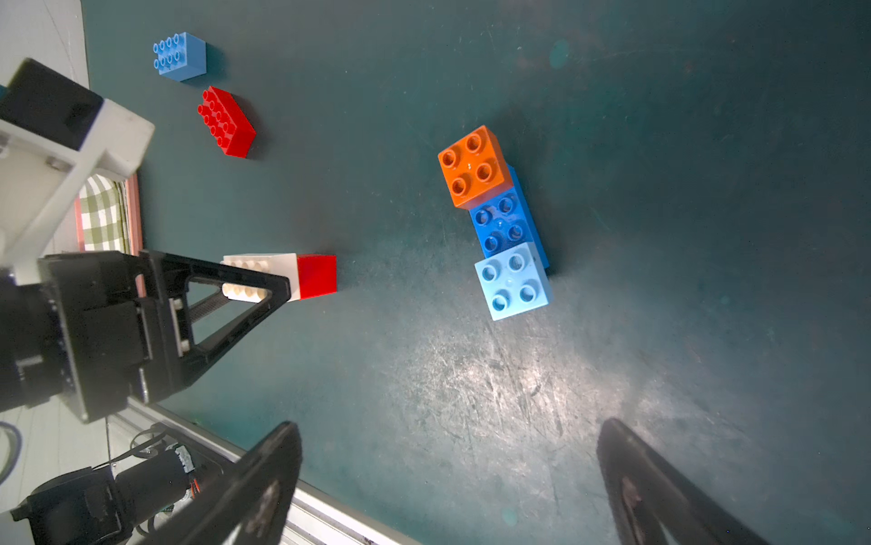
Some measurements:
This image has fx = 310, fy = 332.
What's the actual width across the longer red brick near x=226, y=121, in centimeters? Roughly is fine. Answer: 4cm
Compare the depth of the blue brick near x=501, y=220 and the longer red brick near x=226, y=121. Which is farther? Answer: the longer red brick
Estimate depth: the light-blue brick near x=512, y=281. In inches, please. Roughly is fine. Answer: 6in
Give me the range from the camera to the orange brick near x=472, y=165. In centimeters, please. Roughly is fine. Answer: 17cm
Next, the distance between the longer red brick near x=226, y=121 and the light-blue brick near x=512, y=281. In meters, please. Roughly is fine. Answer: 0.33m
